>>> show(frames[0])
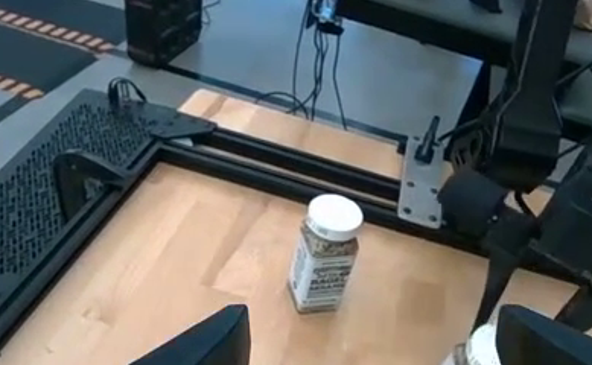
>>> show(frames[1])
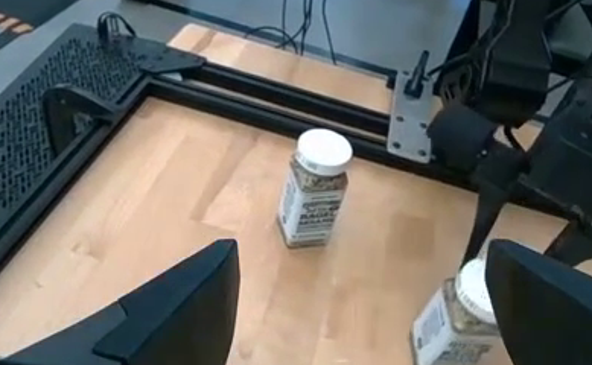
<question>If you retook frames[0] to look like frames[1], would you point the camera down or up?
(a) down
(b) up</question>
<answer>(a) down</answer>
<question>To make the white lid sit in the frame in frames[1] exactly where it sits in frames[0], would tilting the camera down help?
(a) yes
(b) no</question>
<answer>(b) no</answer>
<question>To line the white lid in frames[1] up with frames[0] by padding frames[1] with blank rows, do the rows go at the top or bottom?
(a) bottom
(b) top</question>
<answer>(b) top</answer>
